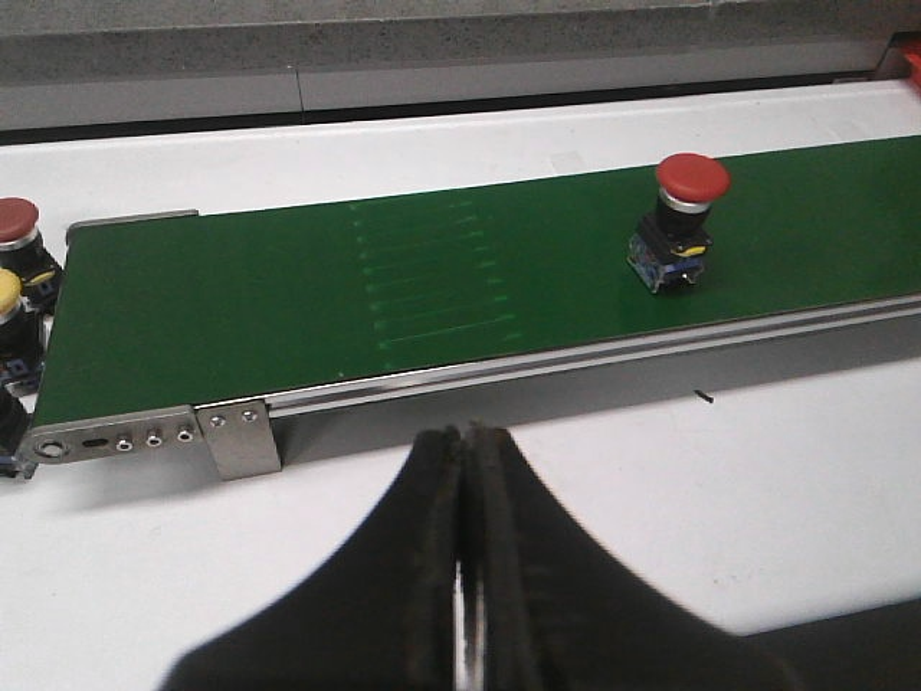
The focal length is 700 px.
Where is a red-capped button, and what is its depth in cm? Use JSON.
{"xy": [695, 179], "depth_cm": 38.4}
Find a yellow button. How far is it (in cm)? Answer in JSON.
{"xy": [10, 287], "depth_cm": 39.6}
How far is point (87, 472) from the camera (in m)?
0.400
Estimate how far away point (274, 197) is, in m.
0.569
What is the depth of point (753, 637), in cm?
35.4
